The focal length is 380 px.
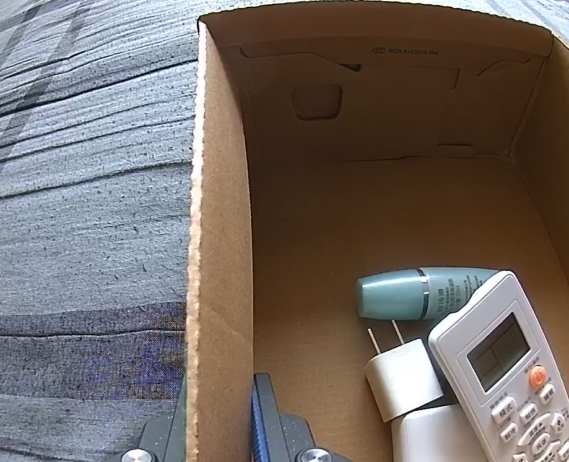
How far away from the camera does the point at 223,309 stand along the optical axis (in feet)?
0.32

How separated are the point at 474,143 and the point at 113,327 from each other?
0.880 ft

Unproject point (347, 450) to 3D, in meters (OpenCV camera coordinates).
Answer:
(0.033, 0.100, 0.155)

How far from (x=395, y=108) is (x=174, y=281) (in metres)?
0.17

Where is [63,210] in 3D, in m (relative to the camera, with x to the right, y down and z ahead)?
(-0.155, -0.019, 0.238)

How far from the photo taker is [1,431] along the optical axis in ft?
0.48

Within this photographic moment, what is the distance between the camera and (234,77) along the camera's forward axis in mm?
195

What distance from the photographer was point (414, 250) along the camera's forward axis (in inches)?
8.38

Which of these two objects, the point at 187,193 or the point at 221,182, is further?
the point at 187,193

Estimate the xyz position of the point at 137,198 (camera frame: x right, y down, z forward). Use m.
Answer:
(-0.097, -0.023, 0.241)

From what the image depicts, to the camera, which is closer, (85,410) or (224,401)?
(224,401)

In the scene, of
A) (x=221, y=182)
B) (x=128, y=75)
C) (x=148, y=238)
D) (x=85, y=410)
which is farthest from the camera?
(x=128, y=75)

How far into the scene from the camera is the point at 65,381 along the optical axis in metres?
0.17

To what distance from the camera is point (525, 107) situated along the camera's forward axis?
0.725 ft

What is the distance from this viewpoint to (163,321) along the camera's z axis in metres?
0.19

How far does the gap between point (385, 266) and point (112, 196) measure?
183 mm

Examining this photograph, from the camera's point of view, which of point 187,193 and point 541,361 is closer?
point 541,361

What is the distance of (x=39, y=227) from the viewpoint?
0.23 m

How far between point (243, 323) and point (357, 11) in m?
0.16

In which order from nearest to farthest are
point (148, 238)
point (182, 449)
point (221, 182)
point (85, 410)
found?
1. point (182, 449)
2. point (221, 182)
3. point (85, 410)
4. point (148, 238)

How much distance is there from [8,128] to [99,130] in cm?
12.5

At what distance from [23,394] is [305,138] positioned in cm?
23.0

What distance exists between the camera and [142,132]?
0.918 ft
